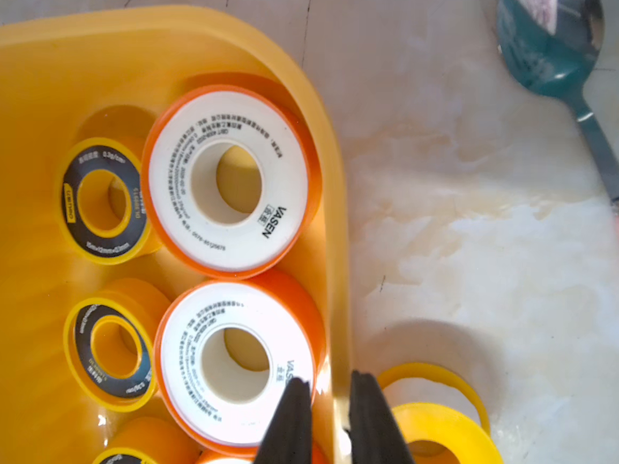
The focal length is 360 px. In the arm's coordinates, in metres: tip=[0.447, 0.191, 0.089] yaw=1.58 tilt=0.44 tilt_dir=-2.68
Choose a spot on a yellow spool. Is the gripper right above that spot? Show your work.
Yellow spool: at (479, 459)
Where the gripper would land: (338, 383)
Gap right in the picture ≈ 0.048 m
Gap up in the picture ≈ -0.046 m
Picture right, in the arm's axes = (cos(yaw), sin(yaw)) = (cos(1.58), sin(1.58)) = (-0.009, 1.000)
Picture up, in the arm's axes = (-sin(yaw), cos(yaw)) = (-1.000, -0.009)
Move = gap right × picture right + gap up × picture up = 0.048 × (-0.009, 1.000) + (-0.046) × (-1.000, -0.009) = (0.046, 0.048) m
Target = tip + move = (0.447, 0.191) + (0.046, 0.048) = (0.493, 0.239) m
Length of the move = √(0.046² + 0.048²) = 0.066 m
Lined up (within 0.02 m)? 0.066 ≥ 0.02, so no
